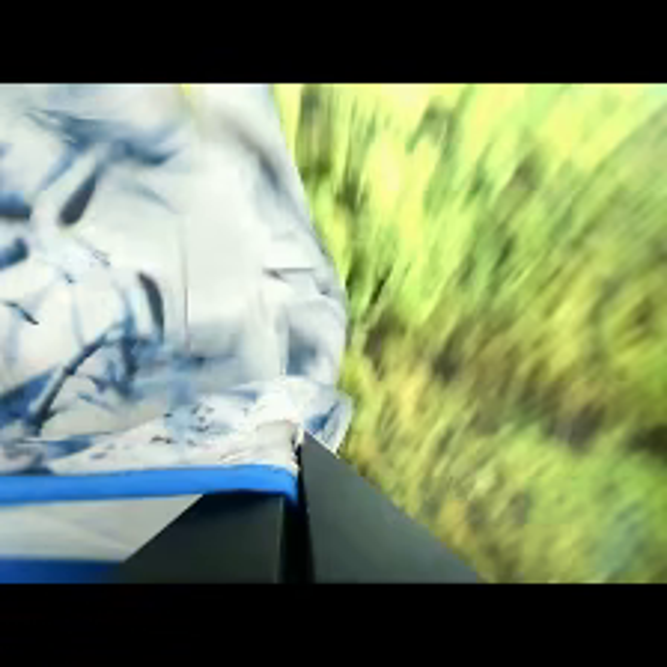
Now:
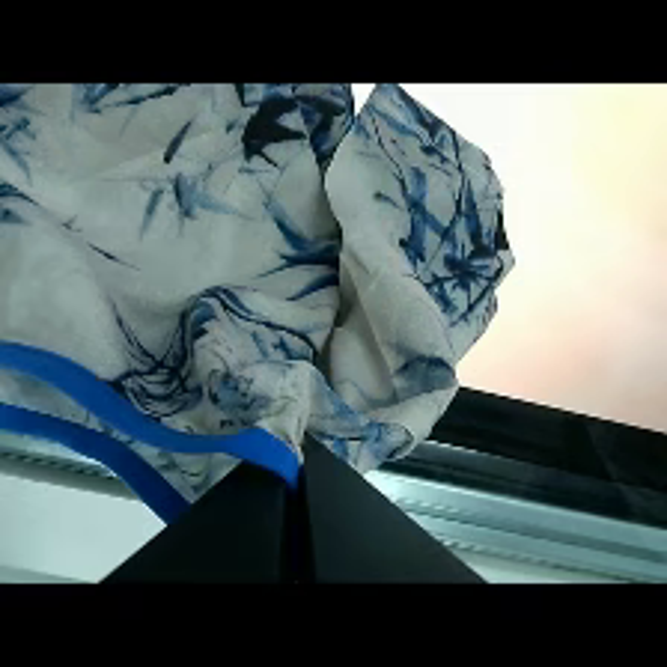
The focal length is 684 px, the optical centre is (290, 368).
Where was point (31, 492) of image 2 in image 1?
out of view
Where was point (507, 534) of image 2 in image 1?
out of view
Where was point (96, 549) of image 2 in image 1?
out of view
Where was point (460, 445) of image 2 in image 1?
out of view
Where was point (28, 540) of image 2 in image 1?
out of view
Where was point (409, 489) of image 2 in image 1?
out of view
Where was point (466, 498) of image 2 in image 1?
out of view
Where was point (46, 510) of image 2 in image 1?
out of view
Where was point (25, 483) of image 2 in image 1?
out of view
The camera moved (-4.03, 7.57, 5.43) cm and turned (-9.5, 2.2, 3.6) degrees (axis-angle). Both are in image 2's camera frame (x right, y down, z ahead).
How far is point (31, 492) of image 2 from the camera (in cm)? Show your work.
Same point in image 1: out of view, so can't triangulate
Depth by eye ≈ 40.1 cm
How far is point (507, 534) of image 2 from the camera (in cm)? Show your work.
Same point in image 1: out of view, so can't triangulate
Depth by eye ≈ 40.9 cm
